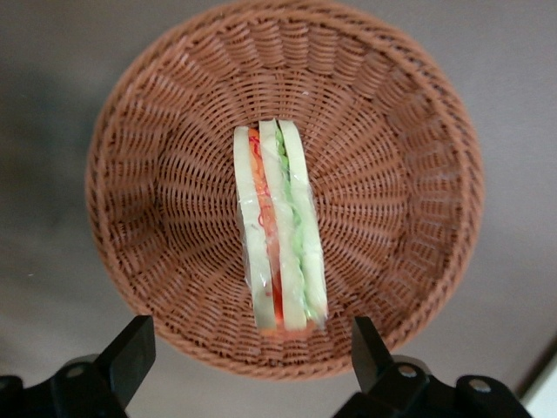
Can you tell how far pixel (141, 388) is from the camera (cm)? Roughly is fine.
37 cm.

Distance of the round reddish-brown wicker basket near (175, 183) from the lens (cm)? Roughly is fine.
29 cm.

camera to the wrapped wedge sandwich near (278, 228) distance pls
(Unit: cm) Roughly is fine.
21 cm.

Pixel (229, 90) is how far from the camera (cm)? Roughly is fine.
27 cm.

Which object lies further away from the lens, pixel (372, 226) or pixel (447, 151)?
Pixel (372, 226).

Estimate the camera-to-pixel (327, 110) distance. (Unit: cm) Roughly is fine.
27 cm.

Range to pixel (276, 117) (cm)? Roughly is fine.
27 cm.

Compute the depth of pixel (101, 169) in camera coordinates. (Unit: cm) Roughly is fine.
25 cm.

